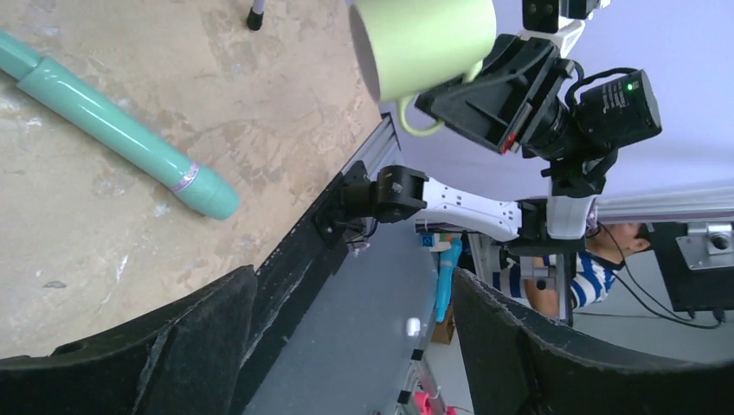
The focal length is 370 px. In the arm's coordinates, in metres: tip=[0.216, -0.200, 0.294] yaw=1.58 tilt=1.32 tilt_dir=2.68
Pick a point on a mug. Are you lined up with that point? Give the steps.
Mug: at (421, 39)
Spot straight below the gripper: (32, 275)
Gap right in the picture: about 0.079 m
Gap up in the picture: about 0.155 m
Picture right, in the arm's axes = (cos(yaw), sin(yaw)) = (cos(1.58), sin(1.58)) = (-0.009, 1.000)
Picture up, in the arm's axes = (-sin(yaw), cos(yaw)) = (-1.000, -0.009)
Move = gap right * picture right + gap up * picture up = 0.079 * (-0.009, 1.000) + 0.155 * (-1.000, -0.009) = (-0.156, 0.078) m
Goal = tip + move = (0.216, -0.200) + (-0.156, 0.078) = (0.060, -0.122) m
Length of the move = sqrt((-0.156)^2 + 0.078^2) = 0.174 m
Lined up (within 0.02 m)? 0.174 >= 0.02, so no
